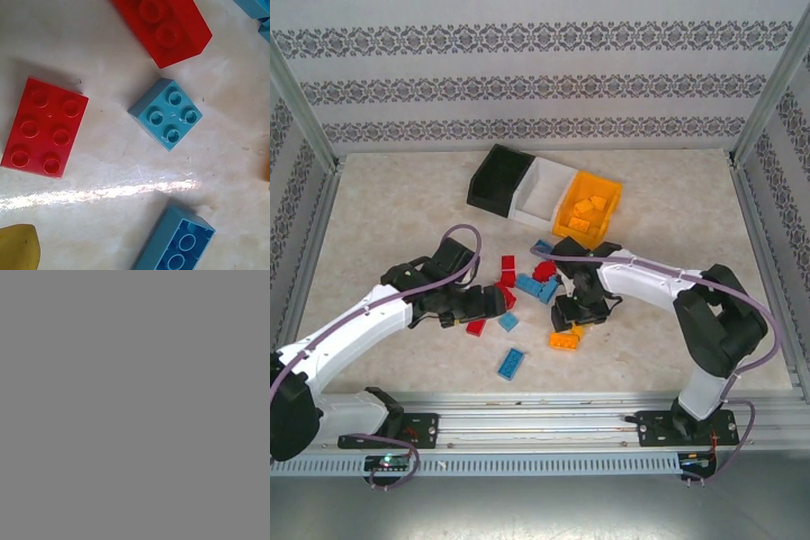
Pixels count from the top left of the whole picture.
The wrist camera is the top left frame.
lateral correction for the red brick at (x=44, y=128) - left
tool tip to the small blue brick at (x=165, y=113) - 9.8 cm
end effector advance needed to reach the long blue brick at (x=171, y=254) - 7.8 cm
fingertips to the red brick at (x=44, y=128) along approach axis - 7.1 cm
